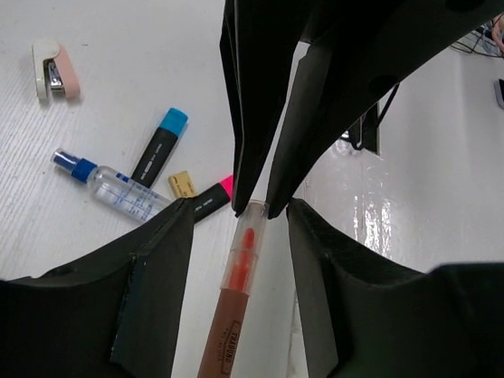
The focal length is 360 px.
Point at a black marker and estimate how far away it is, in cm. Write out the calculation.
Pixel: (166, 136)
Opposite edges: (140, 184), (179, 110)
Apparent span = √((179 − 140)² + (184 − 110)²) = 84 px
Physical span ≈ 10.1 cm
Distance from the camera = focal length × physical span ÷ apparent span = 360 × 10.1 ÷ 84 = 43.3 cm
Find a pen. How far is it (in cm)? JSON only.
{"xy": [218, 357], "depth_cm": 12.0}
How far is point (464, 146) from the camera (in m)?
0.67
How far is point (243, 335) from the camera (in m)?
0.39
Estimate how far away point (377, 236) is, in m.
0.51
